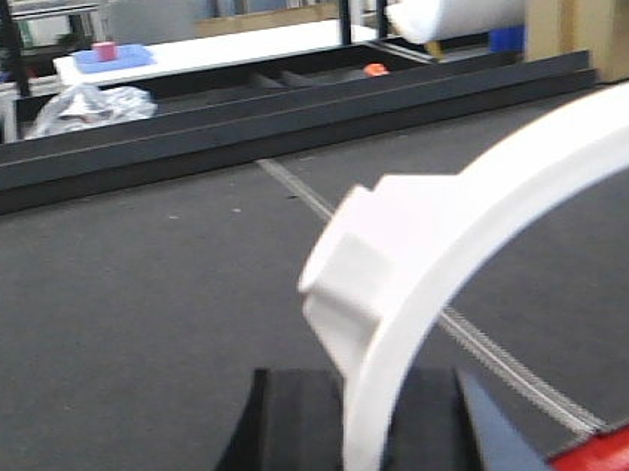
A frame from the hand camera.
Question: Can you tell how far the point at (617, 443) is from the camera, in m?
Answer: 0.570 m, roughly.

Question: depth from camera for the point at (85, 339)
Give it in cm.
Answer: About 78.4 cm.

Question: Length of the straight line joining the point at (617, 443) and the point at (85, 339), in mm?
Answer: Roughly 524 mm.

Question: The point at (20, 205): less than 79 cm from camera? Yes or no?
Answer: no

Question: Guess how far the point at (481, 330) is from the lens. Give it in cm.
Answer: Depth: 75.8 cm.

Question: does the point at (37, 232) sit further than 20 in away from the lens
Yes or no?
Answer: yes

